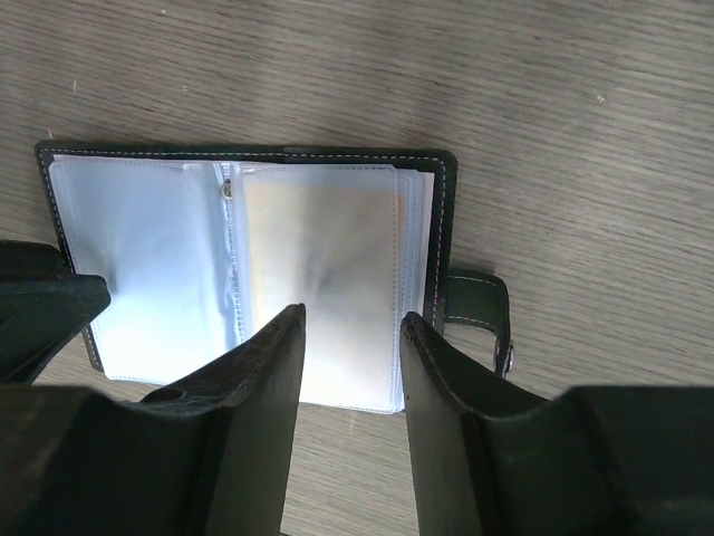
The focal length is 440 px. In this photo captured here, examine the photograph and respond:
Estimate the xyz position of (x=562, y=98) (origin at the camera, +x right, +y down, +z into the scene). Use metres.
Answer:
(0.061, -0.050, 0.129)

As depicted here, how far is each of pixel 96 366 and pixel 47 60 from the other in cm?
12.8

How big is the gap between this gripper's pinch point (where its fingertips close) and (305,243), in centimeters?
3.1

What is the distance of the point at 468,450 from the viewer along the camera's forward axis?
0.194ft

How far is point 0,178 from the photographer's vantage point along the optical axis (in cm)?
17.5

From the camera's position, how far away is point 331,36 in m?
0.134

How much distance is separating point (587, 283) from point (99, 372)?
0.213 meters

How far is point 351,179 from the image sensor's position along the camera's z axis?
145mm

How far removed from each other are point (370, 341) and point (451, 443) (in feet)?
0.315

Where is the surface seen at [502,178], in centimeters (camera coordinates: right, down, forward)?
(4.6, -2.9, 14.1)

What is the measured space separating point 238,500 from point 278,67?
0.124 meters

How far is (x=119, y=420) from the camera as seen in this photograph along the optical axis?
0.041 meters

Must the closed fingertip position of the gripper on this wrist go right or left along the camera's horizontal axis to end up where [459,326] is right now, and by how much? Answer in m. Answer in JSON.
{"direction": "right", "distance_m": 0.040}

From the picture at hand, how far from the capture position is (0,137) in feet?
0.552

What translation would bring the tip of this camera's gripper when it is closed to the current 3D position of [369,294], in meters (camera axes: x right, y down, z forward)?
(0.007, -0.008, 0.008)

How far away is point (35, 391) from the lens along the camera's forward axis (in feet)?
0.113

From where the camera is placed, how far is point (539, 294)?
153 mm

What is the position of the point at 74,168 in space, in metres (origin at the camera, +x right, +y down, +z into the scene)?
(-0.106, -0.037, 0.162)

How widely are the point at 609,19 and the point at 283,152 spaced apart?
104 mm

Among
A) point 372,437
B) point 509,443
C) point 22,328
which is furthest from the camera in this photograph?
point 372,437

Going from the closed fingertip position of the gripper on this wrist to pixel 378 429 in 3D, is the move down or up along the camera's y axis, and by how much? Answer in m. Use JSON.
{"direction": "down", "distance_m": 0.052}

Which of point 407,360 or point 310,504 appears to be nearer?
point 407,360

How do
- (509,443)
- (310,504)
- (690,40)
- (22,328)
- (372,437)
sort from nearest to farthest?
1. (509,443)
2. (690,40)
3. (22,328)
4. (372,437)
5. (310,504)

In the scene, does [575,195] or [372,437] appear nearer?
[575,195]

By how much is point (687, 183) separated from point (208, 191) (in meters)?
0.156

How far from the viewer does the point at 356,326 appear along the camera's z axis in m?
0.163

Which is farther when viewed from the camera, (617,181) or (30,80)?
(30,80)
